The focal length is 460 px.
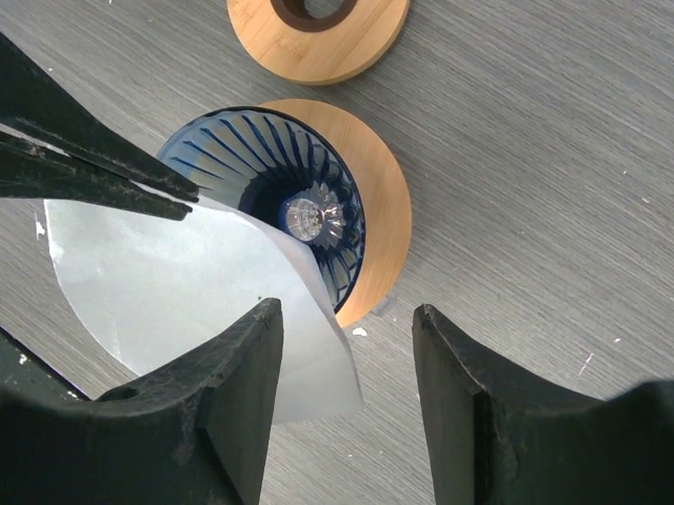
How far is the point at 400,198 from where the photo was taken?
0.714 feet

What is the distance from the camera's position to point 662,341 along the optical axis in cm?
28.1

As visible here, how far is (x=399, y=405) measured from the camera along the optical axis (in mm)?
328

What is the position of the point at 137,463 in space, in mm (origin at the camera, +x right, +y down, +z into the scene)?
(-23, 25, 54)

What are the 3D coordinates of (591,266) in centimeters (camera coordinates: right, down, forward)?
(16.5, 0.9, 28.6)

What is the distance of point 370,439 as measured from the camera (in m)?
0.336

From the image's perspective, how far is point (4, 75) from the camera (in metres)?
0.095

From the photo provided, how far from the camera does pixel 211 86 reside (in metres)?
0.336

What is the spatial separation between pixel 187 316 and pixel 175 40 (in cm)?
26.4

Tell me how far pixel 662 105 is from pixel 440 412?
0.272 m

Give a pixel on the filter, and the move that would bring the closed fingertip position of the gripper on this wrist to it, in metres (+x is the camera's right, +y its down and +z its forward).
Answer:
(178,284), offset (-0.055, -0.009, 0.003)

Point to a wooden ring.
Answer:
(389, 209)

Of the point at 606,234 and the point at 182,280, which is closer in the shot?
the point at 182,280

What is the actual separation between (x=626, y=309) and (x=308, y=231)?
0.210 m

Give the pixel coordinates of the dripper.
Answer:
(262, 168)

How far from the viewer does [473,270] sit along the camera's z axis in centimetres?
30.5

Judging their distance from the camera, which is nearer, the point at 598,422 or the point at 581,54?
the point at 598,422

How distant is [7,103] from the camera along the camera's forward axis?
0.097m

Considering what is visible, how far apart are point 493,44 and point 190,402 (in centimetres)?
29.2

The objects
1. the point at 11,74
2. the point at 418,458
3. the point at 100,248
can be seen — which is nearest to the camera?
the point at 11,74
